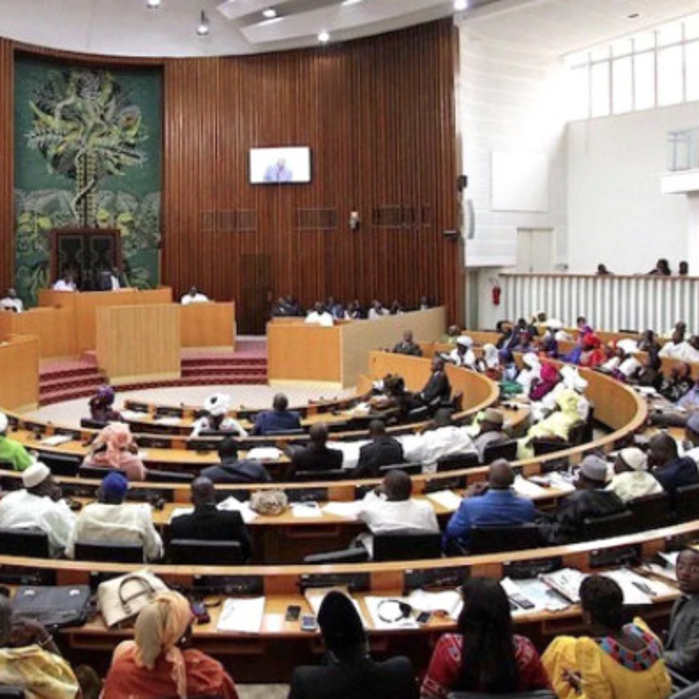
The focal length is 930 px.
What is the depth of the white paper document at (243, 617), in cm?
416.0
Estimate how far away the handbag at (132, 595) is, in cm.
405.9
